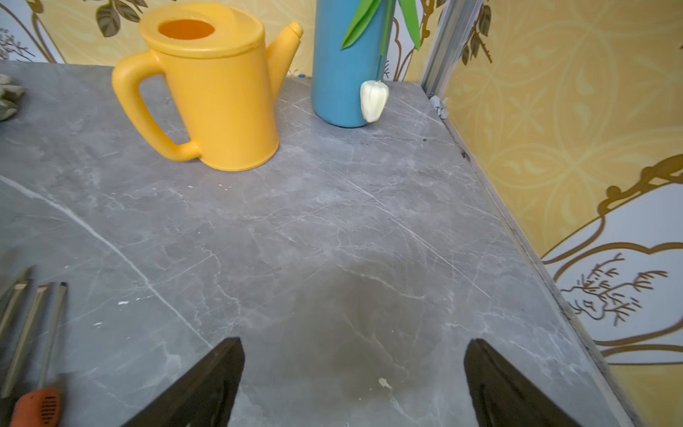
<question>Straight-line distance, gripper fingertips to the blue vase at pixel (343, 63)? (Unit: inches)</question>
<answer>About 11.0 in</answer>
<question>the depth at the yellow watering can at pixel (217, 88)? (Unit: inches)</question>
<answer>About 8.1 in</answer>
<question>The yellow watering can at pixel (217, 88) is on the left or the right of the end effector?</question>
<answer>Left</answer>
